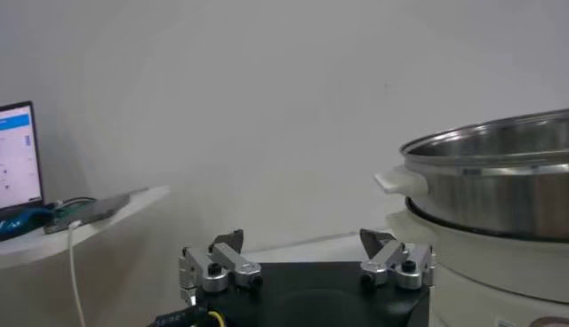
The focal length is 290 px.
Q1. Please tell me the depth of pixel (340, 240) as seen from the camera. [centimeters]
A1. 67.4 cm

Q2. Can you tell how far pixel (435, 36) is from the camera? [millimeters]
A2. 613 mm

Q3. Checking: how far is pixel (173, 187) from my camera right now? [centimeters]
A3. 71.9 cm

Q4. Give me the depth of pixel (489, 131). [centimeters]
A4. 44.1 cm

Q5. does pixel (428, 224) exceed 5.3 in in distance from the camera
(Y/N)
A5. Y

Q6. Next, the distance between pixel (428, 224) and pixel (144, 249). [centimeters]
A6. 69.4 cm

